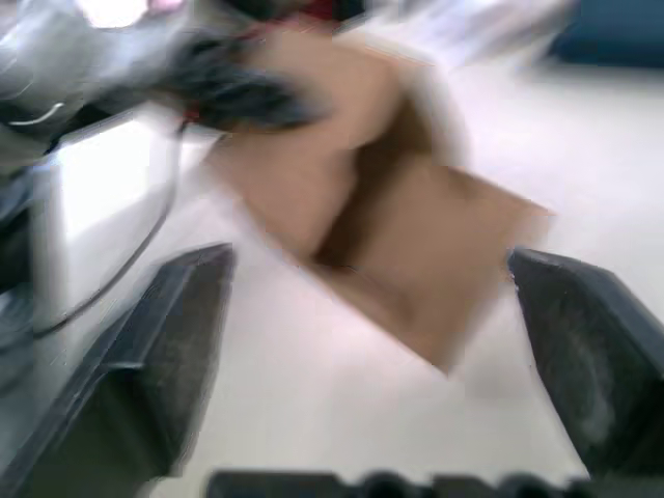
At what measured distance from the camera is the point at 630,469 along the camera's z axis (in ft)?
0.208

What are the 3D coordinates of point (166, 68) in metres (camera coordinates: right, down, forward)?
(-0.091, -0.097, 0.220)

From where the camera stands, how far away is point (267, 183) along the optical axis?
216 mm

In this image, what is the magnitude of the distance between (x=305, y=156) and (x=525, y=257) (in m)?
0.133

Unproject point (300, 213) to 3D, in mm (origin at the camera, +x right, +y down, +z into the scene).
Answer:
(-16, -16, 198)

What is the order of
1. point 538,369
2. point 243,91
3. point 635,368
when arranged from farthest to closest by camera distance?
point 243,91, point 538,369, point 635,368

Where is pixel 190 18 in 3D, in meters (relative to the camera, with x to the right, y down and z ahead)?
(-0.081, -0.130, 0.228)

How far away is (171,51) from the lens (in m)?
0.222

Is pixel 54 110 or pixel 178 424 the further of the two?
pixel 54 110

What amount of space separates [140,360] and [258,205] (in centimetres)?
16.3

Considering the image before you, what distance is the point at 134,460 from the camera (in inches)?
2.54

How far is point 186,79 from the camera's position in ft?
0.713

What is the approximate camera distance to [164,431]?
0.064 meters

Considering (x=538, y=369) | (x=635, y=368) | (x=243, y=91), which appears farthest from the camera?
(x=243, y=91)

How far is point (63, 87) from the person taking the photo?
24.7 centimetres

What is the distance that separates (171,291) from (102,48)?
246mm

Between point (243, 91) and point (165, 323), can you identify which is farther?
point (243, 91)

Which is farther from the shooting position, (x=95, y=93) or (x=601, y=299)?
(x=95, y=93)

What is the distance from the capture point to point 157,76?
8.73 inches

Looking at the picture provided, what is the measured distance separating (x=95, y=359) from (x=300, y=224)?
0.141 m

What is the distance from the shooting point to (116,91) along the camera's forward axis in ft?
0.809

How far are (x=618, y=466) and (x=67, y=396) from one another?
8.5 centimetres

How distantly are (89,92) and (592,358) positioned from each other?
29.5 cm
